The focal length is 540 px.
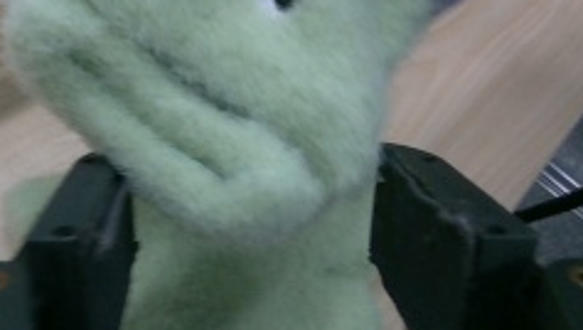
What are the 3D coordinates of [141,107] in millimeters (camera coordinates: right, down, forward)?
(-27, -10, 93)

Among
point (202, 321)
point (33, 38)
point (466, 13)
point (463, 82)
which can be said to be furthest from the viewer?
point (466, 13)

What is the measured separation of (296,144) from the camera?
0.318 ft

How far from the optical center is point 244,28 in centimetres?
9.4

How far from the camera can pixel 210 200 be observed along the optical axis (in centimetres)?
9.5

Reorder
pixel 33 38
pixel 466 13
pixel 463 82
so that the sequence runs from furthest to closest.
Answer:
pixel 466 13
pixel 463 82
pixel 33 38

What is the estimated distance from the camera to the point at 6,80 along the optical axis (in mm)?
162

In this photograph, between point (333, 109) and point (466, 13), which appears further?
point (466, 13)

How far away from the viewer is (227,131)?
0.095 meters

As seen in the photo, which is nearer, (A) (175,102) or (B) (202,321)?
(A) (175,102)

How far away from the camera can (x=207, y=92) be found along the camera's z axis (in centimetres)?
9.4

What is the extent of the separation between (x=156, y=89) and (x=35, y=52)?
0.022 m

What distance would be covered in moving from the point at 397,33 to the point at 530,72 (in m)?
0.194

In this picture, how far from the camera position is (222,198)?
0.312 ft

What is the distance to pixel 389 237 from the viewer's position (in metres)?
0.097

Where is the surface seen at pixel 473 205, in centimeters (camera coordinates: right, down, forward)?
(2.6, 0.6, 8.1)

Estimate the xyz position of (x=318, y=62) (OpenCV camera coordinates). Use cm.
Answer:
(0.5, -1.8, 9.6)

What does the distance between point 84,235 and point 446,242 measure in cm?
5.0

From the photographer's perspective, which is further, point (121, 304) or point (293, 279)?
point (293, 279)

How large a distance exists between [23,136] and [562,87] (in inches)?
9.62

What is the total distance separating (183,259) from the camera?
0.461ft

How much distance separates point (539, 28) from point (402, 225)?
25.1 cm

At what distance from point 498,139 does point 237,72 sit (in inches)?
6.72
